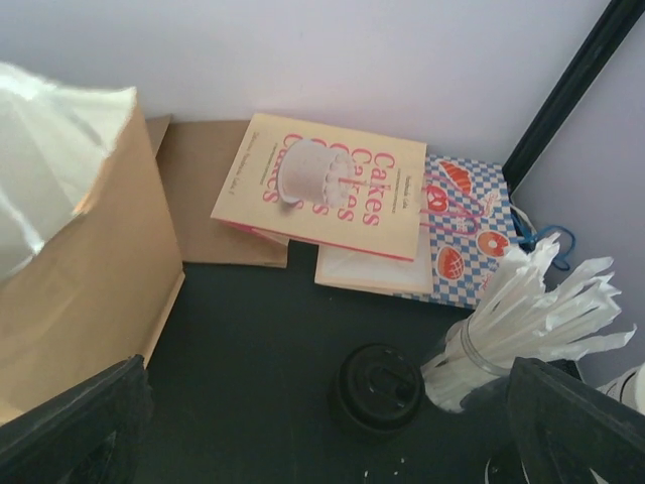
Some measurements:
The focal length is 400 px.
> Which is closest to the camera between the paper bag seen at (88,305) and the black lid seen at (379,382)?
paper bag
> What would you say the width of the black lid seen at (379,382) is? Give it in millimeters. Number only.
80
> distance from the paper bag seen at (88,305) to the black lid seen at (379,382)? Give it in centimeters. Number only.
25.6
